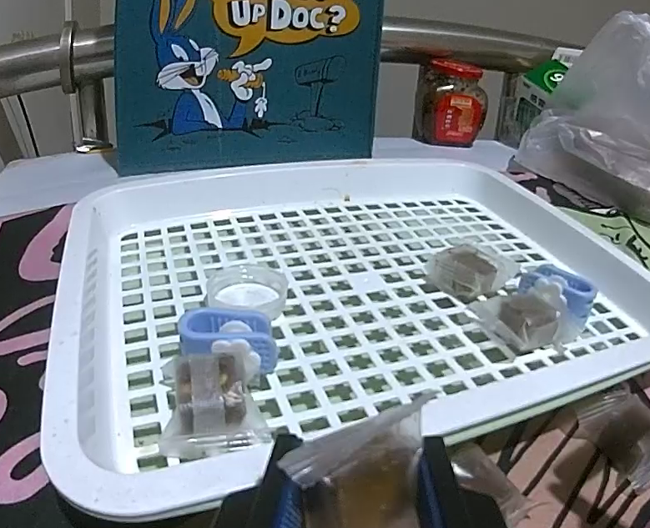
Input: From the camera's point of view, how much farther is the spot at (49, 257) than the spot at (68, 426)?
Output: Around 16.3 centimeters deeper.
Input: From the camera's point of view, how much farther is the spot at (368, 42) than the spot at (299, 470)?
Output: Around 37.4 centimeters deeper.
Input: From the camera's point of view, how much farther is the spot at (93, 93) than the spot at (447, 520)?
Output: Around 42.8 centimeters deeper.
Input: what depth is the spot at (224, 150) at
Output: It's 48.3 centimeters away.
